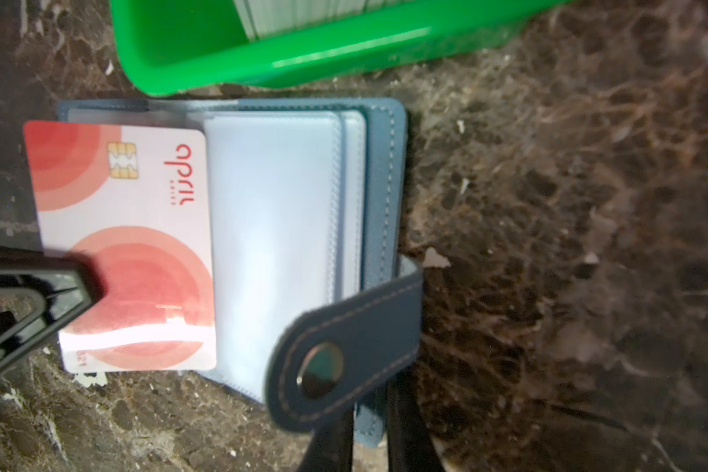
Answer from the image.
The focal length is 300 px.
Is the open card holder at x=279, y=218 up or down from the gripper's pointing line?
Go up.

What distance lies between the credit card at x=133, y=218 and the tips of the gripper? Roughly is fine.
Something like 10 cm.

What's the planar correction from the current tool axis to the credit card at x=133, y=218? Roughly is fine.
You'd move 8 cm to the left and 4 cm up.

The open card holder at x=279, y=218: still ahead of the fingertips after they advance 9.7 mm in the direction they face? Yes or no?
yes

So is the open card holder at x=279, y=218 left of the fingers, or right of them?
My answer: left.

